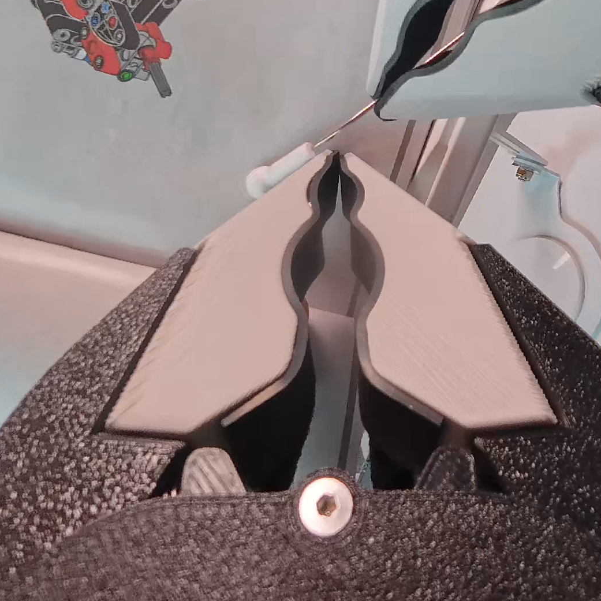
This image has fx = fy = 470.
1. Quick sanity check: the surface at (465,480) more than 0.03m out from the camera?
Yes.
2. I'd like the distance from the camera to the surface at (241,160). I need it in meters. Round it.
Maybe 0.15m.
3. i need the depth for the surface at (69,74)
I need it in meters. Round it.
0.14m.
4. How far away does the surface at (117,363) sit from the point where this was shot, in meters? Round it.
Estimated at 0.08m.
5. Next, the distance between the surface at (143,275) and the surface at (526,209). I need it in meters. Round it.
It comes to 0.24m.
6. Answer this for the image: the surface at (466,271) closer to the camera than the surface at (526,209)?
Yes.
7. I need the actual distance from the surface at (117,363) to the surface at (466,271), not the on-screen one. I need it in meters. Round it.
My estimate is 0.06m.
8. How far from the camera would you say the surface at (143,275) is, in meters? Round it.
Somewhere near 0.15m.
